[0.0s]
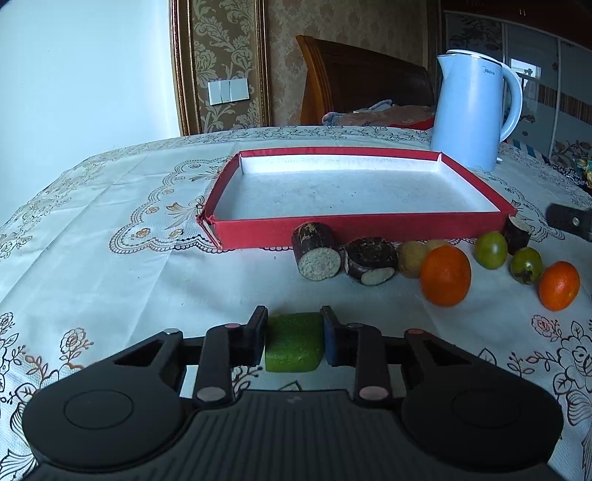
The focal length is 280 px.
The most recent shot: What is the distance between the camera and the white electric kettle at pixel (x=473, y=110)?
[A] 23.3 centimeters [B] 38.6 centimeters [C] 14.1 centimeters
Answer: B
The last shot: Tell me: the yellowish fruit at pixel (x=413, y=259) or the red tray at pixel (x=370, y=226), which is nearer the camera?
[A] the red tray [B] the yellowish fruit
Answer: B
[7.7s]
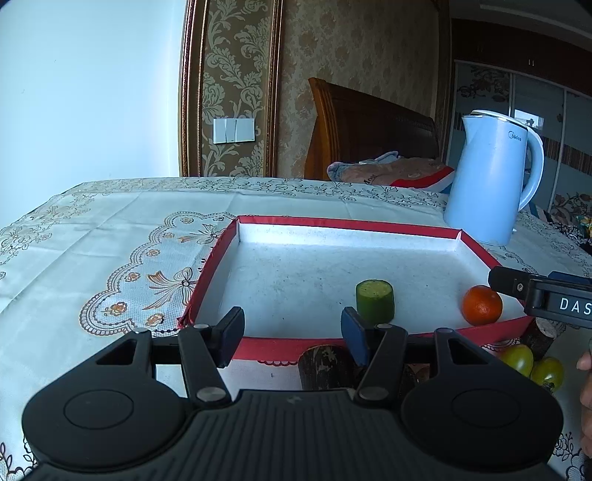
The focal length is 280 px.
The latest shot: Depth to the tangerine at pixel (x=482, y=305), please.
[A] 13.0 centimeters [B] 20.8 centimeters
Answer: B
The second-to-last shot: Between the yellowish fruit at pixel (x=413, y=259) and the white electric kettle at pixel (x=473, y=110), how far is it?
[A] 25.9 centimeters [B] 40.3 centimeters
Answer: B
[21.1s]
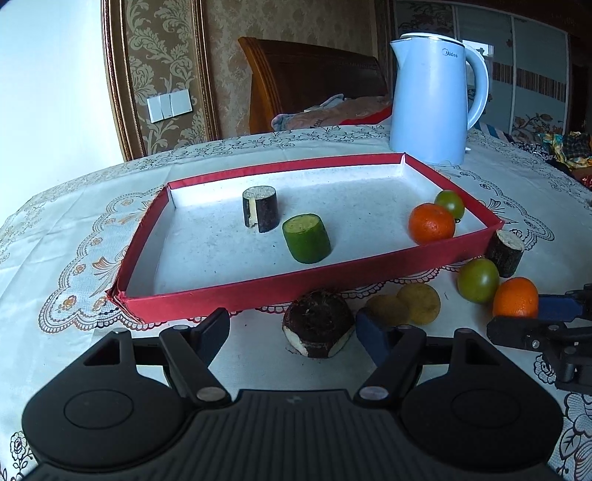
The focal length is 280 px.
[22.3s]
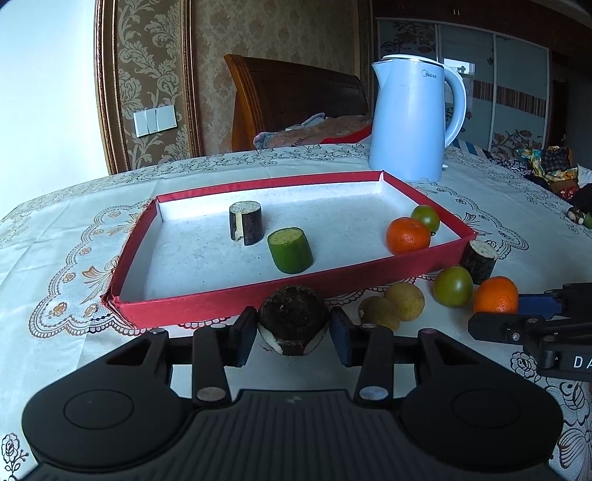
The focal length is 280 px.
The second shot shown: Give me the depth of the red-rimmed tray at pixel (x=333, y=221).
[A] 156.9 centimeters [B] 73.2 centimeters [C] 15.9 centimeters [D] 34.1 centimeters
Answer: D
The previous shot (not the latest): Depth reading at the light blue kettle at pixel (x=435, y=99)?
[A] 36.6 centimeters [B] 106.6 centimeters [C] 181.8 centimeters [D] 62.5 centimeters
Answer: A
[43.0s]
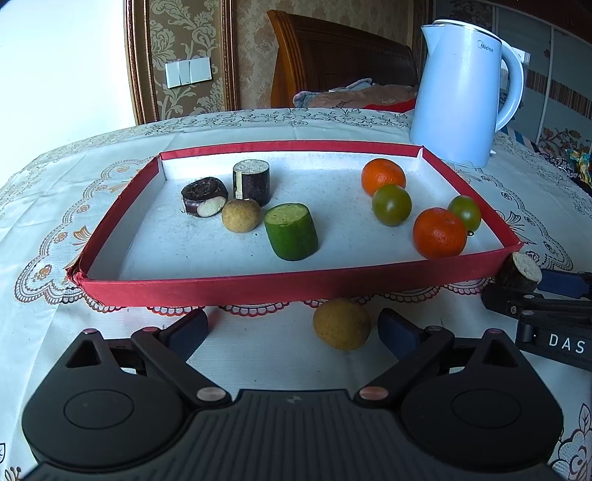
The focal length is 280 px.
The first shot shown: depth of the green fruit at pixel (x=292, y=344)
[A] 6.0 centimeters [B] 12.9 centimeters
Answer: B
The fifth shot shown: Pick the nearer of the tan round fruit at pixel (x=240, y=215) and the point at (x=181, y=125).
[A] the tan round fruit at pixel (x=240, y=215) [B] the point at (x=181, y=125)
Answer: A
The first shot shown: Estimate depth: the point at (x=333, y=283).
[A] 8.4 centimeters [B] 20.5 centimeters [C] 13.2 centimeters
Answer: B
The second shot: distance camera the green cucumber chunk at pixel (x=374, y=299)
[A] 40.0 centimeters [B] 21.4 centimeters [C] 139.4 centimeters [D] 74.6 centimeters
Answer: B
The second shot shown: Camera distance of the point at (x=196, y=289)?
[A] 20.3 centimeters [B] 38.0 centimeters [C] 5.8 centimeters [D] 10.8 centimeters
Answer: A
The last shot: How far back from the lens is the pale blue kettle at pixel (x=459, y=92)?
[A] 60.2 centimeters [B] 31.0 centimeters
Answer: B
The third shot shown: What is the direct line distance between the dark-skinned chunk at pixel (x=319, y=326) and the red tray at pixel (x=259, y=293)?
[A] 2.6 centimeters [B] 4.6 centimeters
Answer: B
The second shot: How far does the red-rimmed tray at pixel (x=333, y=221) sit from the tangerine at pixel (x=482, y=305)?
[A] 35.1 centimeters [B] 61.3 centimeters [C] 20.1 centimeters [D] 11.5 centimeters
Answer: C
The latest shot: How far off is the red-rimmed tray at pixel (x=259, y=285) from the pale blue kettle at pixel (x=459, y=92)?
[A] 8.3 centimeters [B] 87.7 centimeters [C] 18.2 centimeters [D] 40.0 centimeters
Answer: D
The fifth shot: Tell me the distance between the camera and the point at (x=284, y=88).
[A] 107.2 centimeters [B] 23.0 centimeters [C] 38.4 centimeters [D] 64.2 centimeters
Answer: A
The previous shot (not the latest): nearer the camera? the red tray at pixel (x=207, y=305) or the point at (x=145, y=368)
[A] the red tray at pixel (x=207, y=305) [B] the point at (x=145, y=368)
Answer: B
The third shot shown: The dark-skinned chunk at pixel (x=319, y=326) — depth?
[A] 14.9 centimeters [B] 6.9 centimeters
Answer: A
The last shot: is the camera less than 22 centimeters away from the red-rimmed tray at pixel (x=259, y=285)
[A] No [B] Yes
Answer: B
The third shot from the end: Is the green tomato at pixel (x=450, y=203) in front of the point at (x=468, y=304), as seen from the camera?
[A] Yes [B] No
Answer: B
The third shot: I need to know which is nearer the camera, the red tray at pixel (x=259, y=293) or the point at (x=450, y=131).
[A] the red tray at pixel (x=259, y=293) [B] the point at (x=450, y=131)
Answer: A
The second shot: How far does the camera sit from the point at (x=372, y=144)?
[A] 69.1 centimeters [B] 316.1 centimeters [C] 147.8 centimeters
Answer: C
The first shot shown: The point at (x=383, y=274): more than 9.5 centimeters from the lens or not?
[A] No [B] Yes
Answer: B
